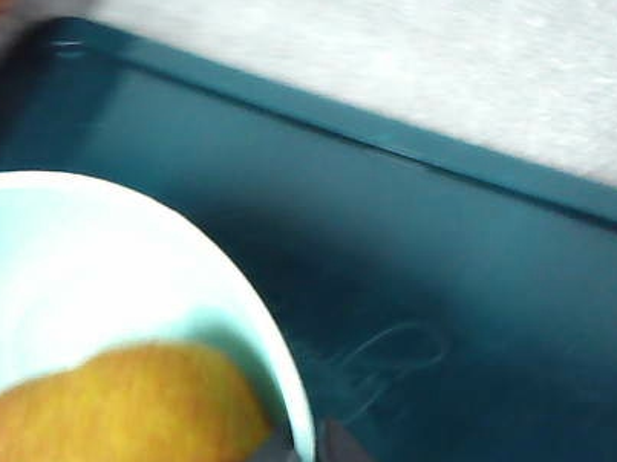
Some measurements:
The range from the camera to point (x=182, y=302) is 156mm.
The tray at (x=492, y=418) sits 184mm from the camera.
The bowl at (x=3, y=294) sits 164mm from the camera.
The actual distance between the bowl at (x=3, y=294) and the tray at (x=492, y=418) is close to 129mm.
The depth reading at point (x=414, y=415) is 187mm.
